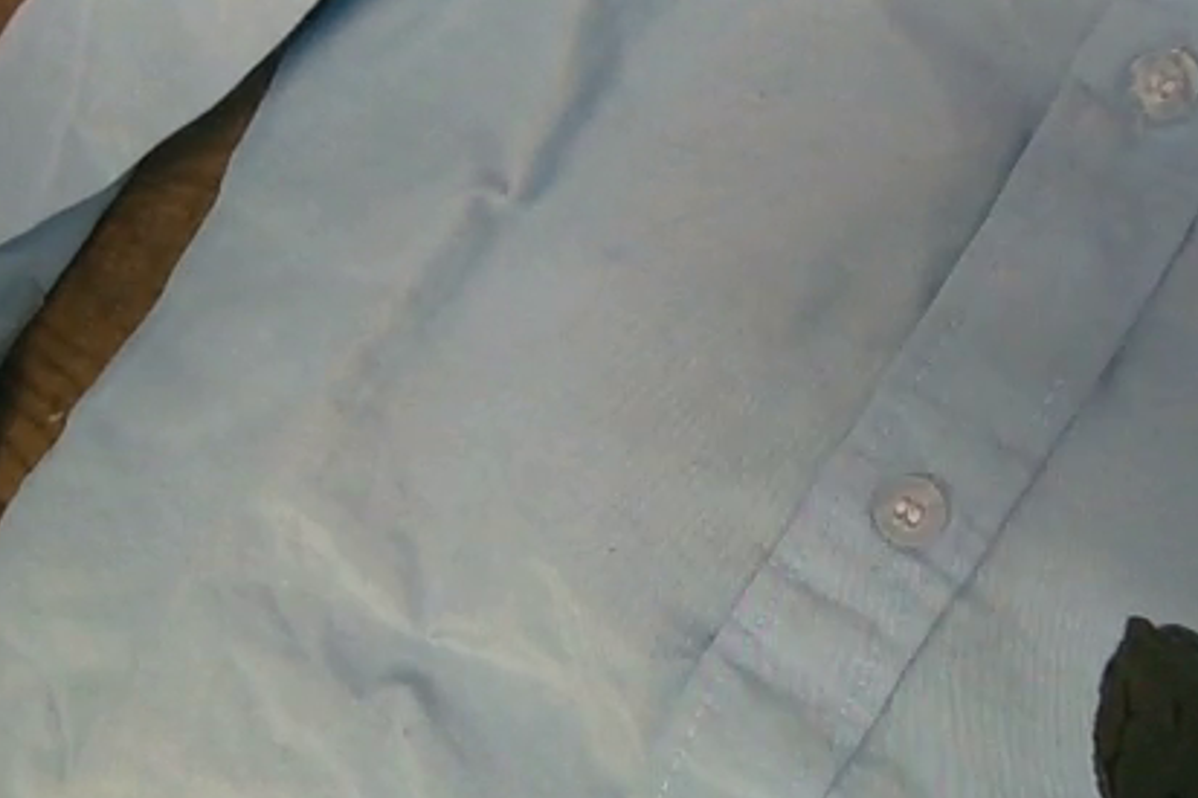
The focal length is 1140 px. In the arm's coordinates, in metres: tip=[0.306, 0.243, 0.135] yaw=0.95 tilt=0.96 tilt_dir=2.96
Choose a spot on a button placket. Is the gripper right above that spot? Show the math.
Button placket: at (993, 404)
Where the gripper would land: (927, 729)
Offset right in the image ~ 0.018 m
Offset up in the image ~ 0.052 m
Image right, in the arm's axes = (cos(yaw), sin(yaw)) = (cos(0.95), sin(0.95)) = (0.582, 0.813)
Image up, in the arm's axes = (-sin(yaw), cos(yaw)) = (-0.813, 0.582)
Move = offset right * image right + offset up * image up = 0.018 * (0.582, 0.813) + 0.052 * (-0.813, 0.582) = (-0.032, 0.045) m
Target = tip + move = (0.306, 0.243) + (-0.032, 0.045) = (0.274, 0.288) m
Distance to move = sqrt((-0.032)**2 + 0.045**2) = 0.055 m
Lined up (within 0.02 m)? 0.055 >= 0.02, so no
